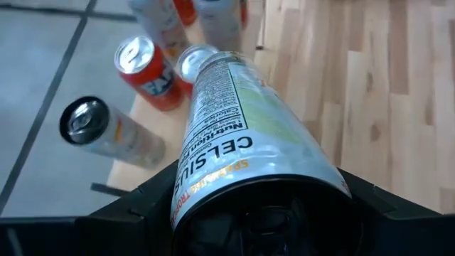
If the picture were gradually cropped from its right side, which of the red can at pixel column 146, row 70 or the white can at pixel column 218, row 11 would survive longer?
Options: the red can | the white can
the red can
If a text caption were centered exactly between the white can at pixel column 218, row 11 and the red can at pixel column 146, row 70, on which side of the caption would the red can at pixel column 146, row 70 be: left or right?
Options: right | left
left
